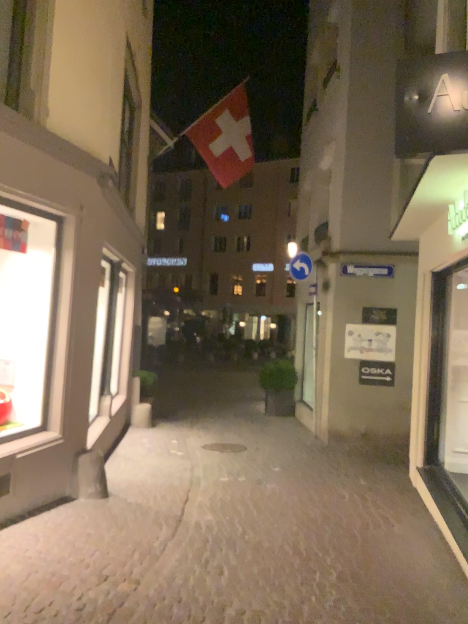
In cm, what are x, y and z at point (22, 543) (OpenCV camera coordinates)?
(-157, 177, 392)

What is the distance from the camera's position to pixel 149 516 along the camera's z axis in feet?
15.7

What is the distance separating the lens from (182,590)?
3449 millimetres

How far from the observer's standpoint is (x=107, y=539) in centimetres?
420

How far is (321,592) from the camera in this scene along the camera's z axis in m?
3.46

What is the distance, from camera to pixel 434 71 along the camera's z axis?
75.7 inches

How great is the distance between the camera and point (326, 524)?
4.73 meters

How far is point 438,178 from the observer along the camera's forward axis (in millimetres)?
3779

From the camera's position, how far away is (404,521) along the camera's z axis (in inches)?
190

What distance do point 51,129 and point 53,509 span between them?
132 inches

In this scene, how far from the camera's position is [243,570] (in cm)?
376

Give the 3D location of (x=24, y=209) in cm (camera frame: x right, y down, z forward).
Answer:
(-174, -79, 438)

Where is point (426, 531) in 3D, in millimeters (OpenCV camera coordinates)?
(1695, 1982, 4613)

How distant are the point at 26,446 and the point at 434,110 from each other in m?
4.06
